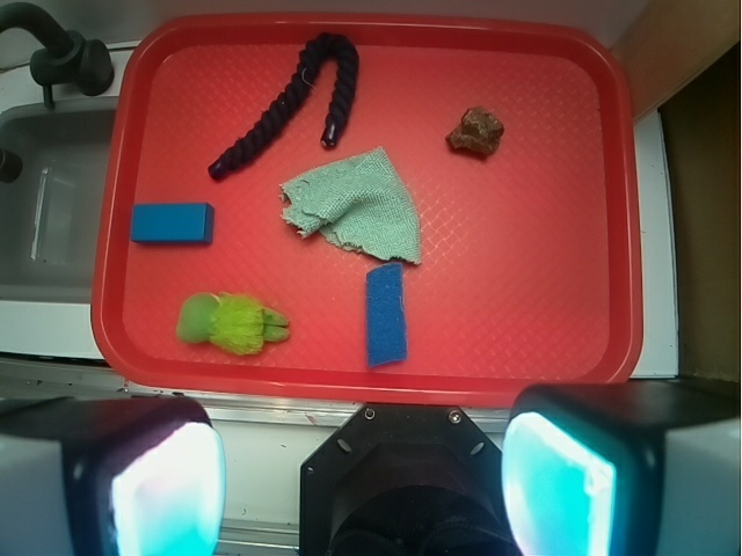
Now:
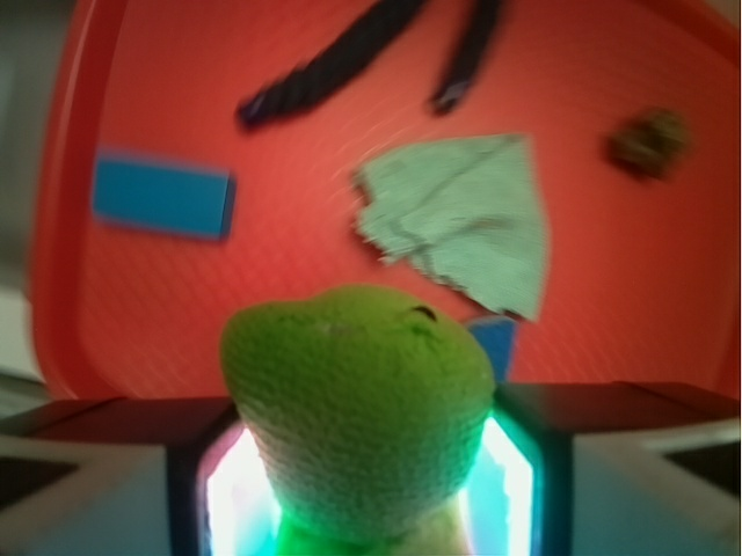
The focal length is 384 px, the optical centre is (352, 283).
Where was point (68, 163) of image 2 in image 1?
[116, 213]
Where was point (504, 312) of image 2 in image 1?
[393, 259]
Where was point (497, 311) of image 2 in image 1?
[388, 259]
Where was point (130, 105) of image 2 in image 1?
[149, 178]
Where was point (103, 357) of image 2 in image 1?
[139, 333]
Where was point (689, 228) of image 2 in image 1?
[530, 182]
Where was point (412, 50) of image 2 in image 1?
[306, 117]
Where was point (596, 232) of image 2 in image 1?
[453, 198]
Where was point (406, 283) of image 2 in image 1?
[326, 253]
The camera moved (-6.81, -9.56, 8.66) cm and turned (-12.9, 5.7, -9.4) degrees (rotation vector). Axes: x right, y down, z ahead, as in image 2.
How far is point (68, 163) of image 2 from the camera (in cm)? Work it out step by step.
Same point in image 1: (116, 213)
Lens distortion: too large to triangulate
Depth ≈ 16.8 cm
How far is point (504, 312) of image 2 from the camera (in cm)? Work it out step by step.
Same point in image 1: (393, 259)
Lens distortion: small
Corrected for the turn = (393, 259) rotated by (12.9, -5.7, 9.4) degrees = (366, 174)
Parallax in x = 366 − 504 = -138 px
Pixels from centre = 366 − 352 = 14 px
Depth = (focal length × move right − pixels from centre × move ahead) ÷ parallax = (384 × (-6.81) − 14 × 8.66) ÷ (-138) = (-2615.04 − 121.24) ÷ (-138) = -2736.28 ÷ (-138) = 19.8 cm
